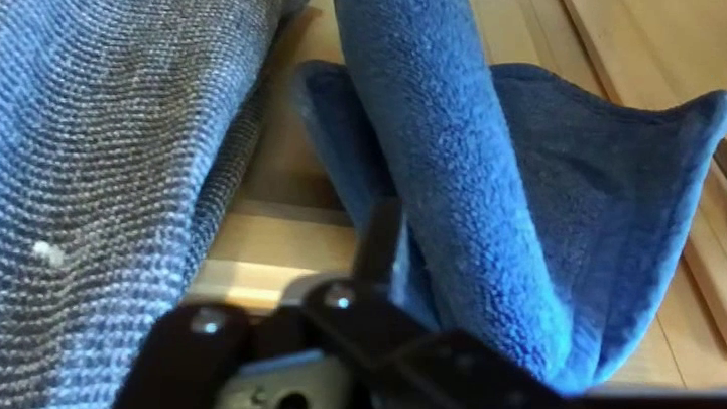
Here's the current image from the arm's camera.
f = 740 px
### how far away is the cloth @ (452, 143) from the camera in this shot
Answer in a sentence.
In this image, the depth of the cloth @ (452, 143) is roughly 23.3 cm.

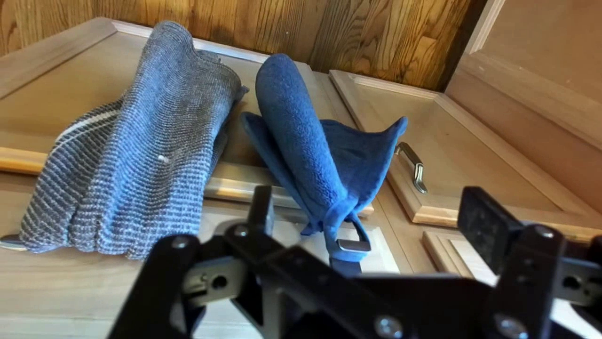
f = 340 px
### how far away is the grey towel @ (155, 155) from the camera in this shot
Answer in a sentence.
In this image, the depth of the grey towel @ (155, 155) is roughly 27.5 cm.

